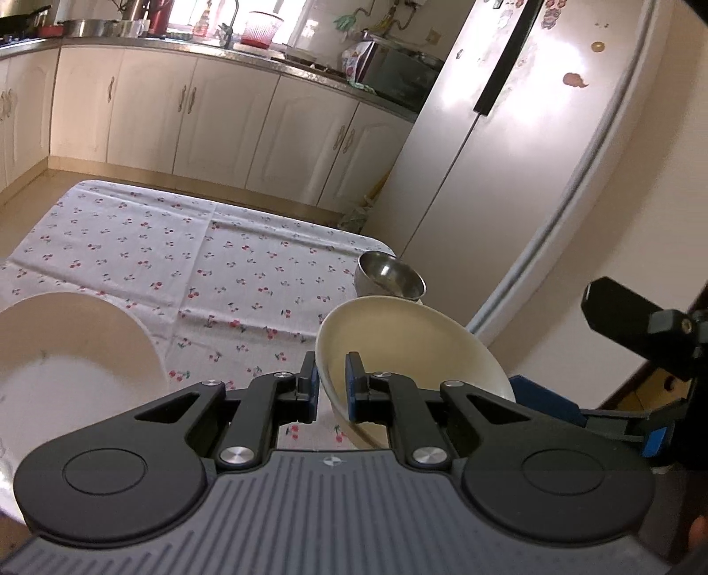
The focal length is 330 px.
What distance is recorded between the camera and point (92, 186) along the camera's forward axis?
377mm

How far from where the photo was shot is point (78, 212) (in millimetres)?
327

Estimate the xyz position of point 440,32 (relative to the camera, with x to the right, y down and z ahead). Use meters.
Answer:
(0.557, -1.516, 1.477)

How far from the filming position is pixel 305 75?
1218 millimetres

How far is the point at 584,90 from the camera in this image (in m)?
0.423

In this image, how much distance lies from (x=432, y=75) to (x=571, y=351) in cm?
156.7

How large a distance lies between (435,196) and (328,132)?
728 millimetres

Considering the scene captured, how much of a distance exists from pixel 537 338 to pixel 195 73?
1494mm

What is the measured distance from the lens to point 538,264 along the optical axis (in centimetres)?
39.8

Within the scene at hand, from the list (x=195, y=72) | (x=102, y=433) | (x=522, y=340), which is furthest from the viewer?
(x=195, y=72)

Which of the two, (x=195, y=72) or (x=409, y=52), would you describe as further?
(x=409, y=52)

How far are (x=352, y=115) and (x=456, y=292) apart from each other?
1.021m

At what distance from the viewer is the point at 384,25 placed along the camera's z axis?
142.9 centimetres

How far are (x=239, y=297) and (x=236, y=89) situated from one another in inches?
50.08

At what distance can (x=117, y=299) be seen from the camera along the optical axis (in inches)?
10.59

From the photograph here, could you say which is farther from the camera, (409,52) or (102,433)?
(409,52)

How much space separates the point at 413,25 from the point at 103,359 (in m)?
2.070

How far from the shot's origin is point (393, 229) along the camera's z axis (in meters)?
1.138

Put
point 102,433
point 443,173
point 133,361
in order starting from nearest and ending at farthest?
point 102,433
point 133,361
point 443,173

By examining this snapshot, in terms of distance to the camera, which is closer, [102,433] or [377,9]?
[102,433]

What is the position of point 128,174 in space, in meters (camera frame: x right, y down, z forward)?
(-1.016, -0.577, 1.310)

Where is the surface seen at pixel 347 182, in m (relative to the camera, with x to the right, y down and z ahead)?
(0.017, -0.542, 1.572)

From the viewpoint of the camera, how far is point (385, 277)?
0.463 metres
